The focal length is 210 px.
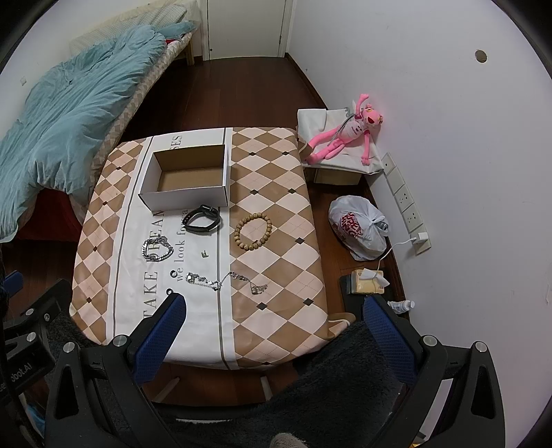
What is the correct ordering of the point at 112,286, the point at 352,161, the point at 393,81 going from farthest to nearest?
the point at 352,161 → the point at 393,81 → the point at 112,286

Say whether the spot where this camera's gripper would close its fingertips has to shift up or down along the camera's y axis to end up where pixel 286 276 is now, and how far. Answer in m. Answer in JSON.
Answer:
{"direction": "down", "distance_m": 0.041}

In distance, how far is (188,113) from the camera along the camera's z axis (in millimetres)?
1231

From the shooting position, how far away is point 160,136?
51.9cm

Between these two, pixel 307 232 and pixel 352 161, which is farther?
pixel 352 161

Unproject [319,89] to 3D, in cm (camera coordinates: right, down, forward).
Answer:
(33.9, -110.0, 131.0)

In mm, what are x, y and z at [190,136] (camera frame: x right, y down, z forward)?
(-237, -275, 523)

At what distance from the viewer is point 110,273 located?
1.140 feet

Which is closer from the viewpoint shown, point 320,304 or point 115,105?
point 320,304

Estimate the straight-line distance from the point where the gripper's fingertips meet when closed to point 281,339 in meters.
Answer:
0.258

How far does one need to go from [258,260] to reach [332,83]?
130.6 cm

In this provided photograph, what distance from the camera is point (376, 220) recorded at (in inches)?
30.52

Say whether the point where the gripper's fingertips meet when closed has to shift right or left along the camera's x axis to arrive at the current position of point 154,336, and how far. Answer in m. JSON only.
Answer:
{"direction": "left", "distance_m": 0.052}

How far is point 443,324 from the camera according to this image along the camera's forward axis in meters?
0.525

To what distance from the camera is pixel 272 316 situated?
0.357m

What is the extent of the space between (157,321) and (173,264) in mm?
330

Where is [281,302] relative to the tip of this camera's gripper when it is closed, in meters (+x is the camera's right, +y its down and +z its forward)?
(0.012, 0.086, 0.240)

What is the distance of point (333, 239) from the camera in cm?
92.4

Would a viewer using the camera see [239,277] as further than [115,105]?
No

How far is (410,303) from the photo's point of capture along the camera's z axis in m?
0.668

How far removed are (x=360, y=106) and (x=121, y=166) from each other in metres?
0.956

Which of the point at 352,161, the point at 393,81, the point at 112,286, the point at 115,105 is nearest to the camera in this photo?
the point at 112,286

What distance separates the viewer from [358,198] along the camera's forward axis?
881 mm

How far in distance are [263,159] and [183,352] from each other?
1.504 ft

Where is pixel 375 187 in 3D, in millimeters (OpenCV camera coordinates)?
(483, -223, 924)

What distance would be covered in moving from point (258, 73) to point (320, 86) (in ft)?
2.381

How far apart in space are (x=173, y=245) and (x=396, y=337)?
1.344 ft
